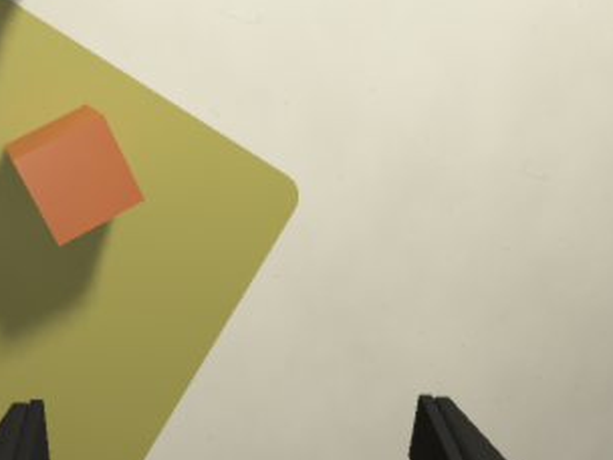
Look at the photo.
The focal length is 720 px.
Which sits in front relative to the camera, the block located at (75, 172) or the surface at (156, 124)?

The block located at (75, 172)

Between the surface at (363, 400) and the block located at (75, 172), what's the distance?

20.3 cm

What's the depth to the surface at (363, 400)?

38.0 cm

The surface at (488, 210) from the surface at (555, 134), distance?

5.2 cm

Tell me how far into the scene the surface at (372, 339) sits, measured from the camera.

37.2 cm

